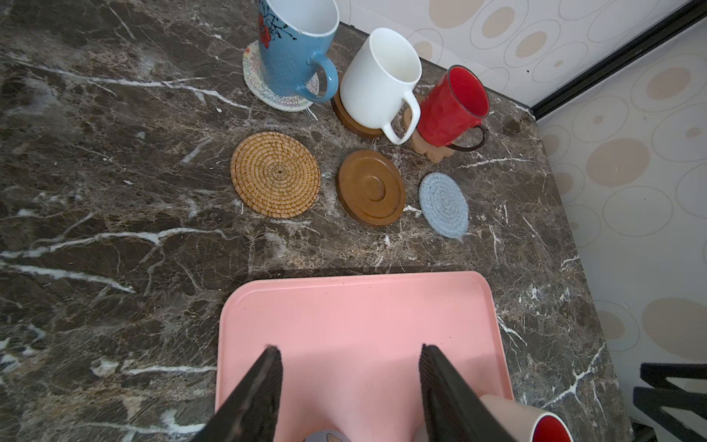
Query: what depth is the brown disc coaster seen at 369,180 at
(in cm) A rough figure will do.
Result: Its depth is about 36 centimeters.
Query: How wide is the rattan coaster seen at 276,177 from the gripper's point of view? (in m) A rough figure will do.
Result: 0.11 meters or so.
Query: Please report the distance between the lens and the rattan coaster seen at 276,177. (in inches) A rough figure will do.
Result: 12 inches or so.
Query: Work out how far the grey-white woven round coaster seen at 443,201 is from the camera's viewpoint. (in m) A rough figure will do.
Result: Close to 0.41 meters.
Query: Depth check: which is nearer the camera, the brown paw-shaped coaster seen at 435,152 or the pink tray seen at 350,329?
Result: Pretty sure it's the pink tray.
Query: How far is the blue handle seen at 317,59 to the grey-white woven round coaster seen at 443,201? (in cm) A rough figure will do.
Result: Around 27 centimeters, point to point.
